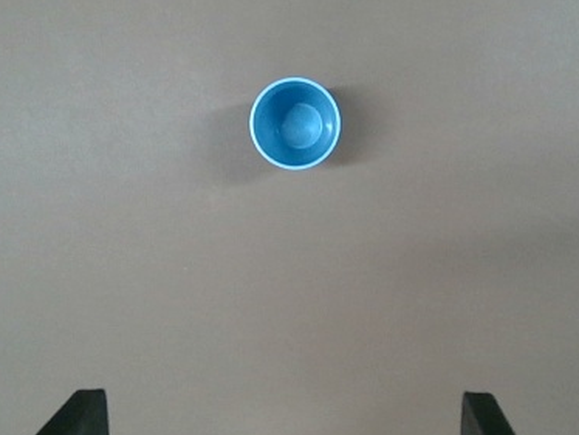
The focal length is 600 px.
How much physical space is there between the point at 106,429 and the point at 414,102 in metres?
0.513

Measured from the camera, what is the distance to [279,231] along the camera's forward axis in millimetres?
634

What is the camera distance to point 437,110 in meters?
0.609

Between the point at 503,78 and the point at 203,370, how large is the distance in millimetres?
443

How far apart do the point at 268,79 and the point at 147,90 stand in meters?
0.124

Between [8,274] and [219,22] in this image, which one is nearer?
[219,22]

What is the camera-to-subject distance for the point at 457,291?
2.078ft

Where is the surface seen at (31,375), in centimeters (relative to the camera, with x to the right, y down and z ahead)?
(-27.8, 17.1, 66.7)

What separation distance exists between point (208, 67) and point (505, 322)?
0.413 metres

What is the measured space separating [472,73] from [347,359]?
12.97 inches

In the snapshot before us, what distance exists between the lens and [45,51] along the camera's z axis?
24.43 inches

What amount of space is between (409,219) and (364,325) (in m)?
0.124

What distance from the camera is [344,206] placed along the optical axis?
627 millimetres

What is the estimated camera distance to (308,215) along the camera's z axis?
63.0 cm

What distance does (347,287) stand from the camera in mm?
638

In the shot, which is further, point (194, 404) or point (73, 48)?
point (194, 404)

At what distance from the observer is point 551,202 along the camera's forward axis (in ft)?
2.020

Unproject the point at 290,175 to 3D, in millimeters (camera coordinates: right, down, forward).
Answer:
(2, -44, 626)

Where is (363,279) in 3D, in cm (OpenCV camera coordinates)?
(7.9, 6.5, 63.6)

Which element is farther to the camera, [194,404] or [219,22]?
[194,404]

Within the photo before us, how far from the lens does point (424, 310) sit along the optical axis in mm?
638
